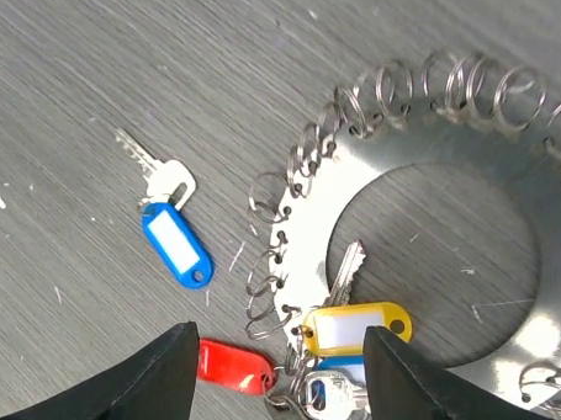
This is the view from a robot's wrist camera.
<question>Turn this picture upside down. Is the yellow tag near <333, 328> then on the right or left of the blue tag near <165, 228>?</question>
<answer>left</answer>
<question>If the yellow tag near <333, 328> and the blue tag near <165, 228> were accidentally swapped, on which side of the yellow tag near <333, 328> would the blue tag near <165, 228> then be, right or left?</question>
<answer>right</answer>
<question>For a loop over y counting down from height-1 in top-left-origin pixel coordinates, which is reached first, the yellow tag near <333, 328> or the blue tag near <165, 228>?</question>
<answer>the yellow tag</answer>
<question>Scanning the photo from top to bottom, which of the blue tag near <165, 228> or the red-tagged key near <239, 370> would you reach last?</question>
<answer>the red-tagged key</answer>
